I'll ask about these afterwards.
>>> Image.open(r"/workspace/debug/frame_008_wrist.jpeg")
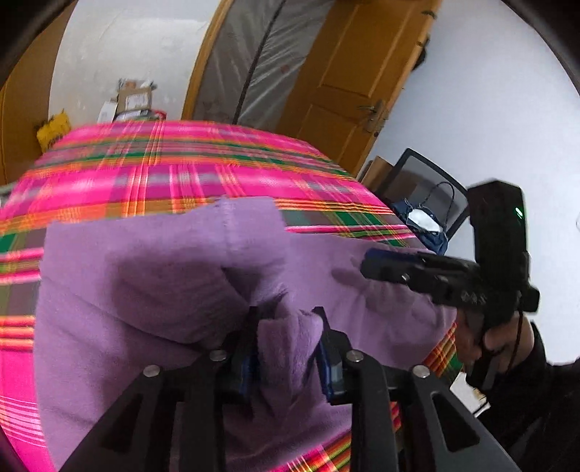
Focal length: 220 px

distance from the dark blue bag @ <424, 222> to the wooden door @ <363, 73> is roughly 0.853 meters
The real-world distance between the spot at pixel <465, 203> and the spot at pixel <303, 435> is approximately 1.034 meters.
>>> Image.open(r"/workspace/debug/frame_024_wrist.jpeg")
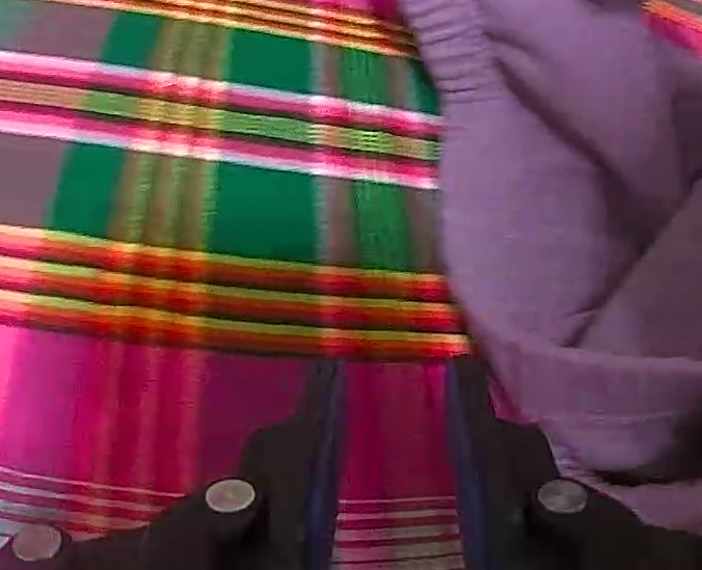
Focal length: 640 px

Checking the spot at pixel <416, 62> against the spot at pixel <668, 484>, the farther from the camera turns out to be the spot at pixel <416, 62>.
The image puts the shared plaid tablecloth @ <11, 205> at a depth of 0.171 meters.
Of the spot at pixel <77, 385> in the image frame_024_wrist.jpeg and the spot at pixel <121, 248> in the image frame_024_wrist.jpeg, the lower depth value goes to the spot at pixel <77, 385> in the image frame_024_wrist.jpeg.
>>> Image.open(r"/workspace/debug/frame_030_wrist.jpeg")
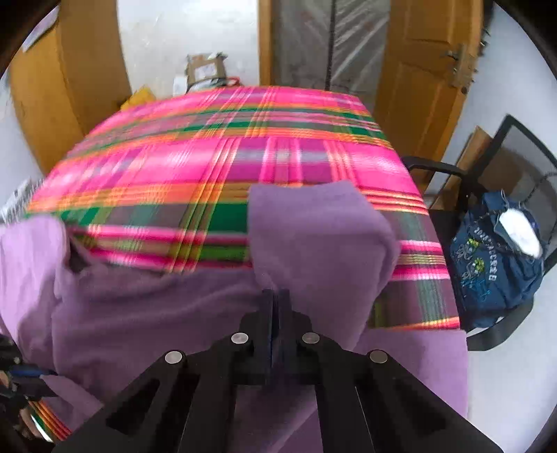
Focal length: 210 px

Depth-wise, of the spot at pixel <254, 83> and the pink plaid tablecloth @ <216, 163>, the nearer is the pink plaid tablecloth @ <216, 163>.
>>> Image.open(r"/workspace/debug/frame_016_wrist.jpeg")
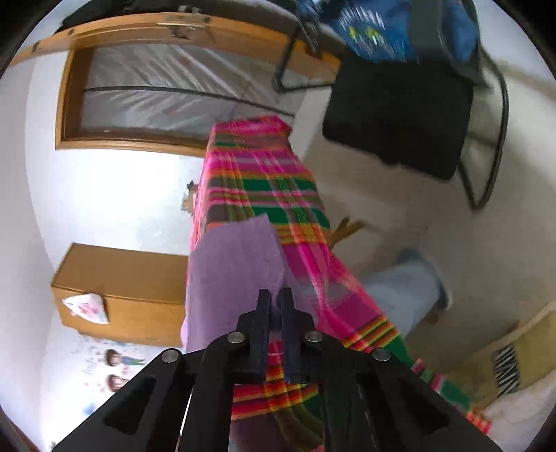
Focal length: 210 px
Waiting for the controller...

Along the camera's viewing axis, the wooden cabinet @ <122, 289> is 1.329 meters out.
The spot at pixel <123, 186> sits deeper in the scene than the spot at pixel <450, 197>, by 0.776 meters.
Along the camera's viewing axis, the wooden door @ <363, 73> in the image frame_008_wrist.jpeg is 0.841 meters out.
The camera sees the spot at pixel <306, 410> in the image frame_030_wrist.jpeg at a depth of 0.092 meters.
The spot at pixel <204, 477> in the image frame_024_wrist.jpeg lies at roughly 0.147 meters from the camera.
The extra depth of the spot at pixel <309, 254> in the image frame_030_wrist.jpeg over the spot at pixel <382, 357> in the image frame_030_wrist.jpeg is 0.086 meters.
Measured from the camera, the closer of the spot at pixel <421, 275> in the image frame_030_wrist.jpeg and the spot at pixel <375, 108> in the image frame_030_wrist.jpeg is the spot at pixel <421, 275> in the image frame_030_wrist.jpeg.
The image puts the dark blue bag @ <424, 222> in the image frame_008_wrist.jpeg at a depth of 0.783 meters.
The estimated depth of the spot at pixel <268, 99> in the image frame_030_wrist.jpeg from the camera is 0.385 meters.
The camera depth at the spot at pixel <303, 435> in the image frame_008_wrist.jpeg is 0.103 meters.
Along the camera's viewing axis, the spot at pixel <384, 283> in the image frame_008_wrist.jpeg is 0.241 meters out.
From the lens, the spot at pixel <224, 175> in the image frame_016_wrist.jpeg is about 0.302 meters away.
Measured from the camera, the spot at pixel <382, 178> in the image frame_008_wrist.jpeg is 1.126 meters away.
